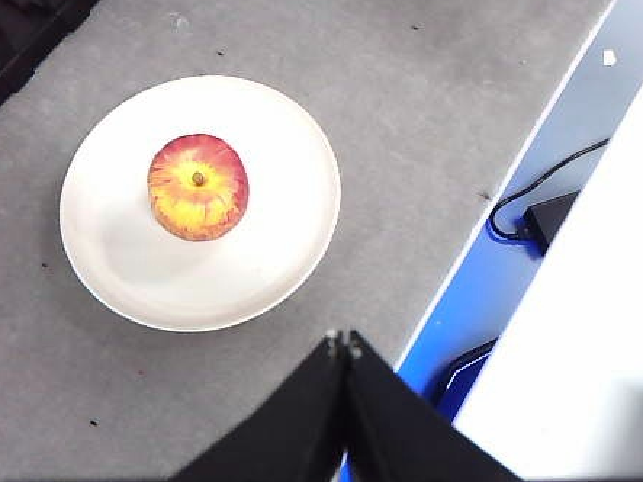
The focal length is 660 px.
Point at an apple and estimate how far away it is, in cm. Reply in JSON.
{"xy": [198, 182], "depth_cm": 46.0}
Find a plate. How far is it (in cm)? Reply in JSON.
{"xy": [163, 280], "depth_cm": 48.0}
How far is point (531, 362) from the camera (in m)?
0.452
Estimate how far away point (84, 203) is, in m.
0.489
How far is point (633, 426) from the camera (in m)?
0.439
